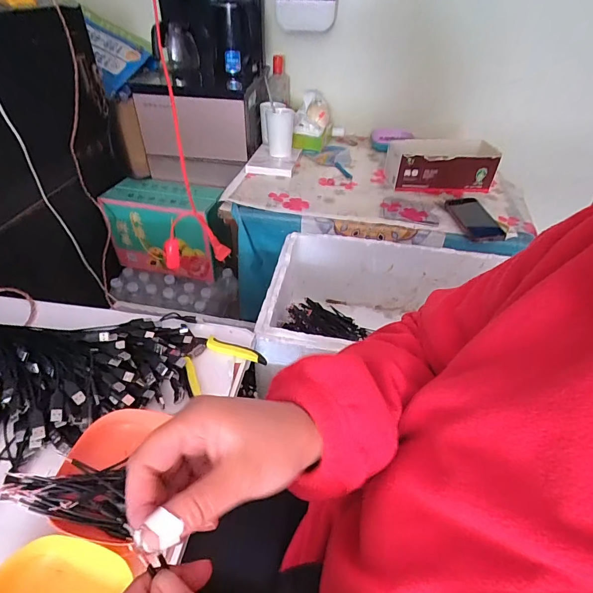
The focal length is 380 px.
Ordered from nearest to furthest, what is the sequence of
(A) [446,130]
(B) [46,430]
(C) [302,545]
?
(C) [302,545], (B) [46,430], (A) [446,130]

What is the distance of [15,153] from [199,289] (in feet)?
1.804

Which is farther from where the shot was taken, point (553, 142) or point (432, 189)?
point (553, 142)

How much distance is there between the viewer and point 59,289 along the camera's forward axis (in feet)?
3.141

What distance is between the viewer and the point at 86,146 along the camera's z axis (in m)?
0.971

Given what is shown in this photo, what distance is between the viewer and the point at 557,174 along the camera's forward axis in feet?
4.421

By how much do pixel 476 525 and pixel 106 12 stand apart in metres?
1.409

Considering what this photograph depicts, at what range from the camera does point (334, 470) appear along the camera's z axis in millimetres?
262

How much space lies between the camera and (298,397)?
274 mm

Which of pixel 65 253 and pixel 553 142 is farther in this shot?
pixel 553 142

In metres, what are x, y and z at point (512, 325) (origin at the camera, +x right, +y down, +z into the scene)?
(0.136, 0.018, 0.239)

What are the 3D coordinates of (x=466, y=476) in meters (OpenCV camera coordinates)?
(0.098, 0.103, 0.218)

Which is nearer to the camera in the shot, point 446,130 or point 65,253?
point 65,253

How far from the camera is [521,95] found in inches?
44.68

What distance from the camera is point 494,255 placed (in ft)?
2.654

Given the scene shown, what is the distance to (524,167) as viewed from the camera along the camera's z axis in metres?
1.325

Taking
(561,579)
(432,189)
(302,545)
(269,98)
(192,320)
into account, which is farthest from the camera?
(269,98)

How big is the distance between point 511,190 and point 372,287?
460 millimetres

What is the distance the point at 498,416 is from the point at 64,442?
1.559ft

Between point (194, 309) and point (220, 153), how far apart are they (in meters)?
0.444

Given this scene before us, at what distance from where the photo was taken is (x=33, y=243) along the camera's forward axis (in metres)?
0.875

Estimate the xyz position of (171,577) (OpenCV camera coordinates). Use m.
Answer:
(-0.066, 0.149, 0.202)

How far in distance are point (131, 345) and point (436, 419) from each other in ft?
1.437
